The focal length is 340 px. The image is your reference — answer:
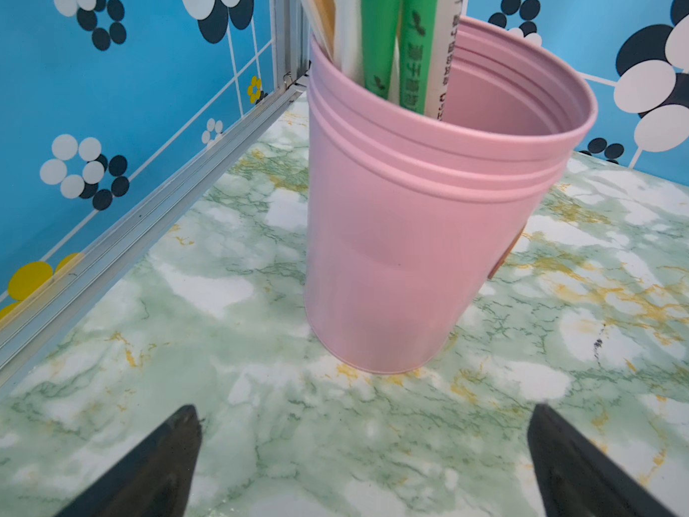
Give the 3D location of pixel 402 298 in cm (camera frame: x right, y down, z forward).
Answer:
(2.7, 1.6, 15.0)

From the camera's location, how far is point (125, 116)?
0.916 ft

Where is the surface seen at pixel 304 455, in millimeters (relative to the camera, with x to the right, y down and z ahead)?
(-19, 93, 182)

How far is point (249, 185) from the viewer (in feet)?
0.959

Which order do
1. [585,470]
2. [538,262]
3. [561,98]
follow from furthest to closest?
1. [538,262]
2. [561,98]
3. [585,470]

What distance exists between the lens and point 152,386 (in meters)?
0.195

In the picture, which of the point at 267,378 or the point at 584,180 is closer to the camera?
the point at 267,378

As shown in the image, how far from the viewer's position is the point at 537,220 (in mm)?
303

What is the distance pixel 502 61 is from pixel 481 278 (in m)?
0.097

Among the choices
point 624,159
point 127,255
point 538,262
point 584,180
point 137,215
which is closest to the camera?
point 127,255

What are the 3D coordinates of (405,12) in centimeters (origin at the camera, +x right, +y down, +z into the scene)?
(1.4, -5.1, 7.0)

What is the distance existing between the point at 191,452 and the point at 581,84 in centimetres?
17.6

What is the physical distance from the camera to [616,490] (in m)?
0.066

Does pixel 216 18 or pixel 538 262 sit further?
pixel 216 18

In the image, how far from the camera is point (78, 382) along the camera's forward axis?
193mm

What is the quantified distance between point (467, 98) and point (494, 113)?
16 mm

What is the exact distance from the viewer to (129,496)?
0.245 feet

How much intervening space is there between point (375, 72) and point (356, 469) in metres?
0.174

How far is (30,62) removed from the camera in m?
0.207

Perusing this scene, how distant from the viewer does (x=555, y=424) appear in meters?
0.084

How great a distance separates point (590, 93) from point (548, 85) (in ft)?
0.084

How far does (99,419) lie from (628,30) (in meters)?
0.538
